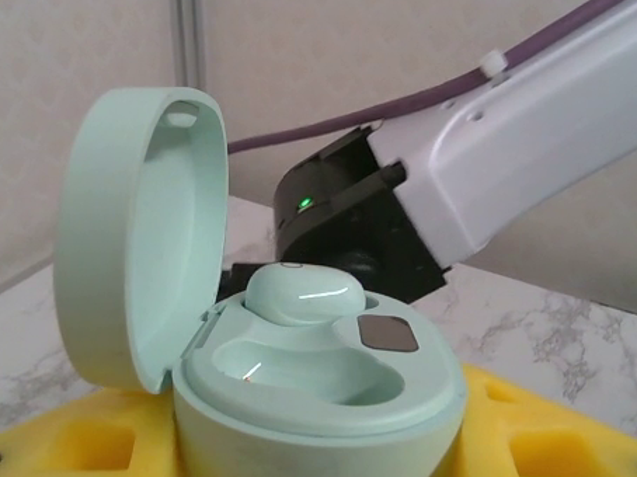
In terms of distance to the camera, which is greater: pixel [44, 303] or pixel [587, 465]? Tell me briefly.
Pixel [44, 303], by depth.
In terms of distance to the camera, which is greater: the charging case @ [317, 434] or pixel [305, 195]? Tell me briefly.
Pixel [305, 195], by depth.
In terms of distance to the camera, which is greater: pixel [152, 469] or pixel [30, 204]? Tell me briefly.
Pixel [30, 204], by depth.
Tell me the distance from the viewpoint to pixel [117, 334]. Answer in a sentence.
The depth is 0.069 m.
